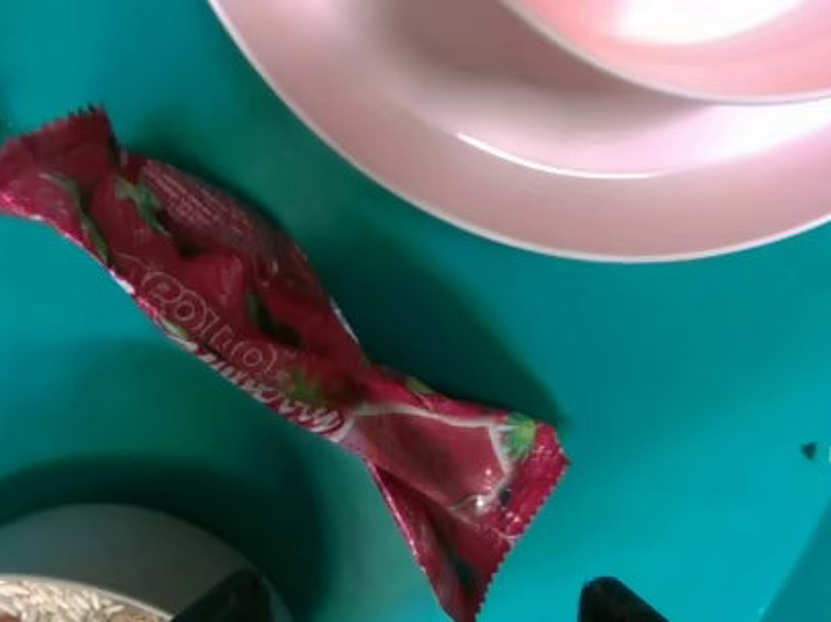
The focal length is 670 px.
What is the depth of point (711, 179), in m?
0.136
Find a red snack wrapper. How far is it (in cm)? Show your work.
Location: (463, 459)
Endpoints: (47, 126), (517, 537)
Size in pixels = √((517 − 47)² + (537 − 126)²) = 624 px
Real size ≈ 13.0 cm
Depth = focal length × real size / size in pixels = 670 × 13.0 / 624 = 14.0 cm
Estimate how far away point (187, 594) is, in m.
0.143
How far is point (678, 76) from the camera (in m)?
0.104
